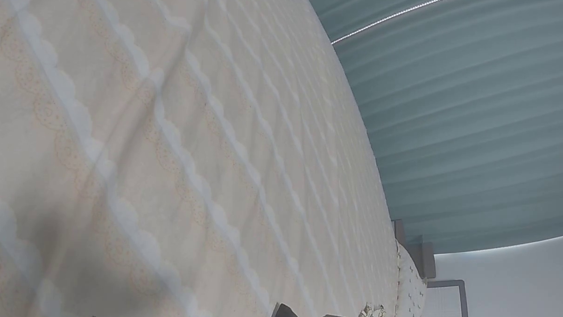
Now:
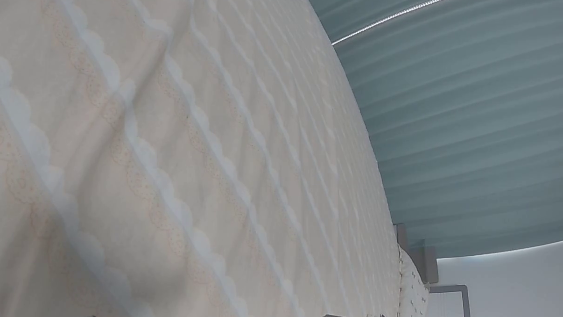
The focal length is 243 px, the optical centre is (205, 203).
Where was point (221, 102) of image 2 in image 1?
[233, 93]
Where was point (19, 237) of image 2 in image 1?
[66, 198]
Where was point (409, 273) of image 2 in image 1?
[407, 268]
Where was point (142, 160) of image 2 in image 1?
[169, 139]
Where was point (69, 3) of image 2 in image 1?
out of view
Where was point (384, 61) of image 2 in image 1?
[382, 60]
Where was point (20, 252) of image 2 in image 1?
[66, 212]
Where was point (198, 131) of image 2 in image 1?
[215, 117]
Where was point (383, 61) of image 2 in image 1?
[381, 60]
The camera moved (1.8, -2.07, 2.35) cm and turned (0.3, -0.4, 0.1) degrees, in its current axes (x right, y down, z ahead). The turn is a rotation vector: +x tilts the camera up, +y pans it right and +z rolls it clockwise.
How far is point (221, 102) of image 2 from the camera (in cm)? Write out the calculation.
Match in image 1: (233, 93)
Lens distortion: too large to triangulate
Depth ≈ 25.0 cm
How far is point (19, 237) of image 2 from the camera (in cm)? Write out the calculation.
Match in image 1: (66, 198)
Lens distortion: too large to triangulate
Depth ≈ 11.2 cm
